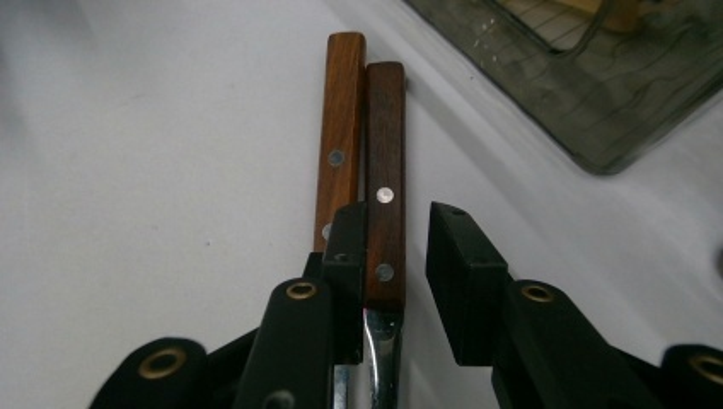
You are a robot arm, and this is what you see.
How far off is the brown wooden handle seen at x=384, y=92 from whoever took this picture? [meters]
0.144 meters
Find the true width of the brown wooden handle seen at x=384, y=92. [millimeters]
12 millimeters
